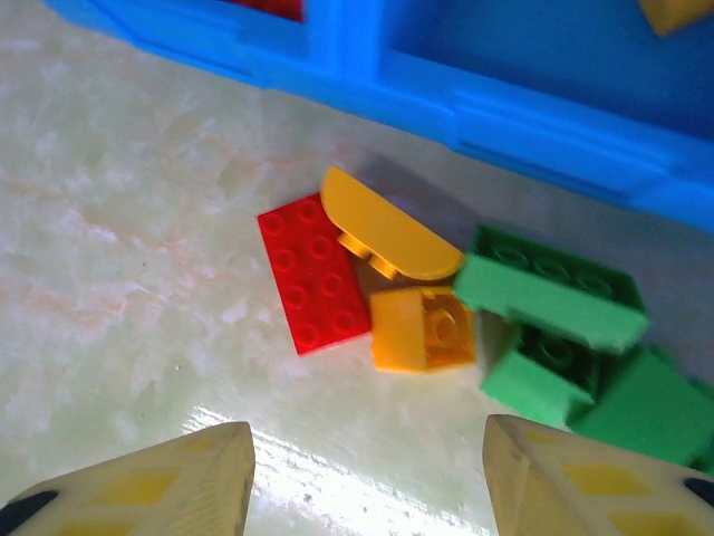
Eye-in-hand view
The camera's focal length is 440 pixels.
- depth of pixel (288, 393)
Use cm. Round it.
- That's 20 cm.
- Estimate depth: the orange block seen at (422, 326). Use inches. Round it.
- Looks like 6 in.
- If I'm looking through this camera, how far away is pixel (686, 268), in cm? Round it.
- It's 18 cm away.
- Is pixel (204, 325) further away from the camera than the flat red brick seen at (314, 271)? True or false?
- True
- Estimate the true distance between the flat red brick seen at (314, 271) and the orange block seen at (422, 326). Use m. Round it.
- Close to 0.05 m.
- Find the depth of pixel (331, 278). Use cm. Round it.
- I'd say 18 cm.
